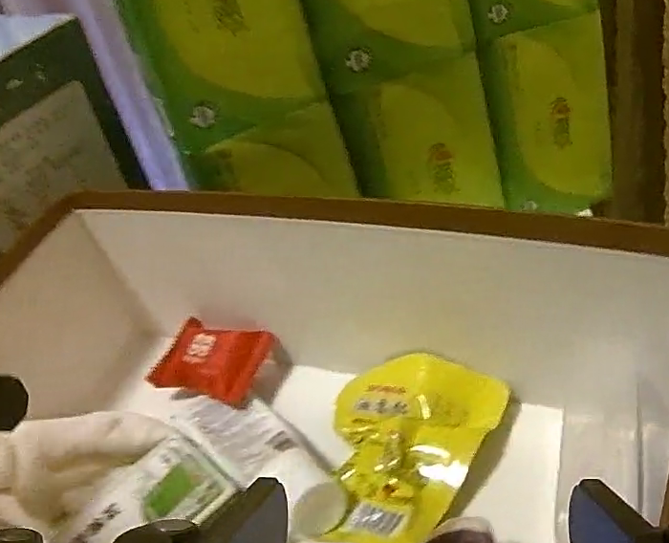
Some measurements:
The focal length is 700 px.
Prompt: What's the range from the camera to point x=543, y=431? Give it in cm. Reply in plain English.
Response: In this image, the depth of point x=543, y=431 is roughly 32.0 cm.

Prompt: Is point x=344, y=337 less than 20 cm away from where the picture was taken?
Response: no

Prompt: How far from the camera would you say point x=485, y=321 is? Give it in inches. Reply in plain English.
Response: From where the picture was taken, point x=485, y=321 is about 12.2 in away.

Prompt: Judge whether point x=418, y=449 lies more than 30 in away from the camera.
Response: no

